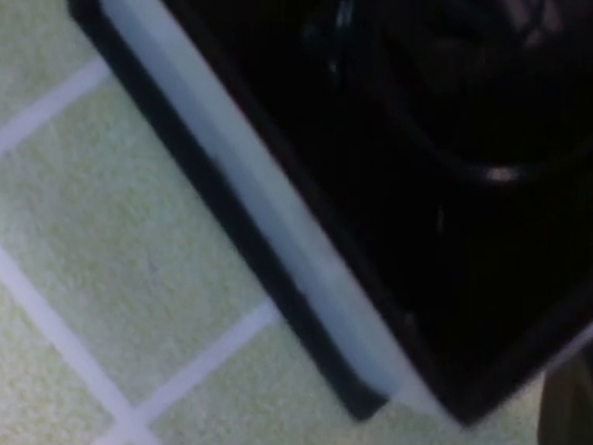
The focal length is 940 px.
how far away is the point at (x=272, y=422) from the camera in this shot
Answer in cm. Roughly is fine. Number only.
13
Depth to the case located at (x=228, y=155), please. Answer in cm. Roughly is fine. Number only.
11
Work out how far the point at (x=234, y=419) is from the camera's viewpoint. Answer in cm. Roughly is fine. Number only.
13
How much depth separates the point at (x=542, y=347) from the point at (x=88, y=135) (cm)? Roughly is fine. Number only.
4
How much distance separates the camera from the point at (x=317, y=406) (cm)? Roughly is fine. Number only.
13
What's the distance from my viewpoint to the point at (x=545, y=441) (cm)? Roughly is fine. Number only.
12
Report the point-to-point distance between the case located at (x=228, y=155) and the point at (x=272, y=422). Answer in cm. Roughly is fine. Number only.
4
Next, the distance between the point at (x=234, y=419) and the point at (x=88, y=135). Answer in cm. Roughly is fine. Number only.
4
